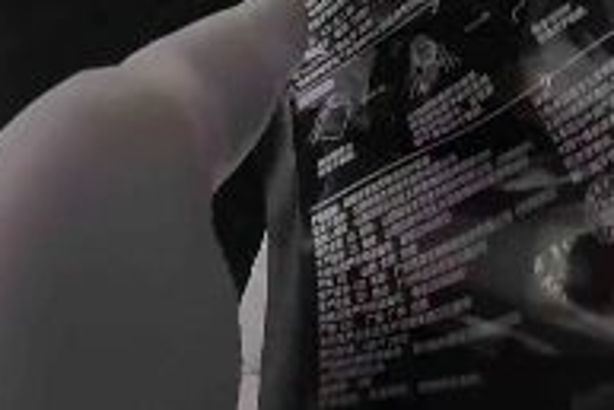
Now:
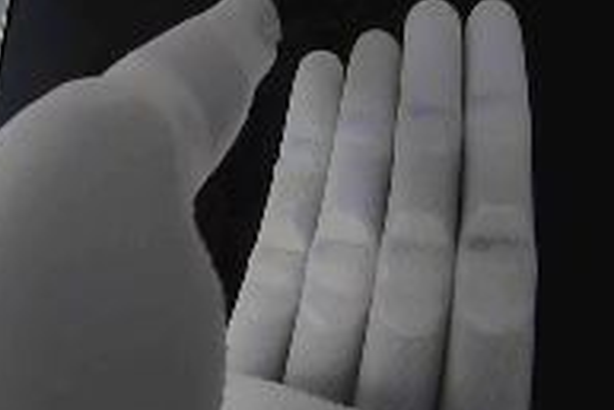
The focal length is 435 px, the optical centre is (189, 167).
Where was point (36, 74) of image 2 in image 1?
out of view
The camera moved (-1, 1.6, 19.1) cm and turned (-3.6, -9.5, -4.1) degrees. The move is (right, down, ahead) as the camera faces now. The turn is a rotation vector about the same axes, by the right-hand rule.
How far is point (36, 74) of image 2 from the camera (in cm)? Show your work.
Match in image 1: out of view, so can't triangulate
Depth by eye ≈ 128.4 cm
